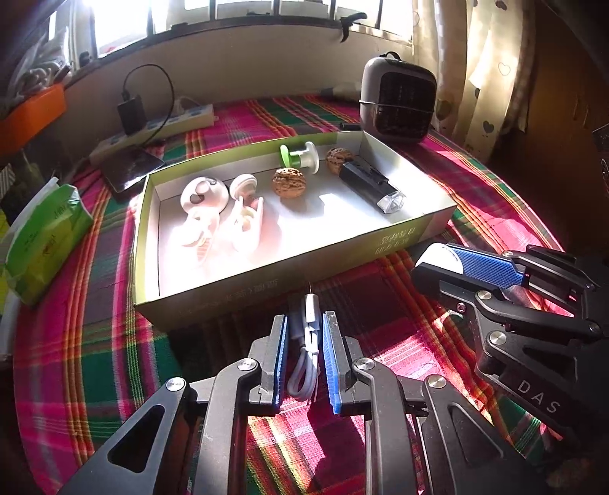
(1) Which is farther out, the point at (135, 300) or the point at (328, 82)?
A) the point at (328, 82) B) the point at (135, 300)
Solution: A) the point at (328, 82)
(2) Guess how far the point at (209, 210) is from the lens.
A) 10.2 centimeters B) 16.8 centimeters
Solution: B) 16.8 centimeters
(3) Distance from the point at (135, 300) to the point at (127, 383)?
A) 58.3 centimeters B) 27.8 centimeters C) 13.3 centimeters D) 6.3 centimeters
Solution: D) 6.3 centimeters
(4) Could you tell me how far apart the point at (293, 67) and the point at (273, 129) really are?
A) 26.9 centimeters B) 46.4 centimeters C) 15.6 centimeters
Solution: A) 26.9 centimeters
(5) Is distance camera to the point at (273, 129) smaller than 20 centimeters?
A) No B) Yes
Solution: A) No
(6) Is distance camera to the point at (232, 284) smaller than 18 centimeters?
A) Yes B) No
Solution: A) Yes
(7) Does the point at (293, 67) lie farther from the camera than the point at (127, 383)?
A) Yes B) No
Solution: A) Yes
(8) What's the distance between the point at (328, 82) and the point at (209, 210)?
A) 21.3 centimeters B) 33.3 centimeters C) 52.2 centimeters D) 81.9 centimeters
Solution: C) 52.2 centimeters
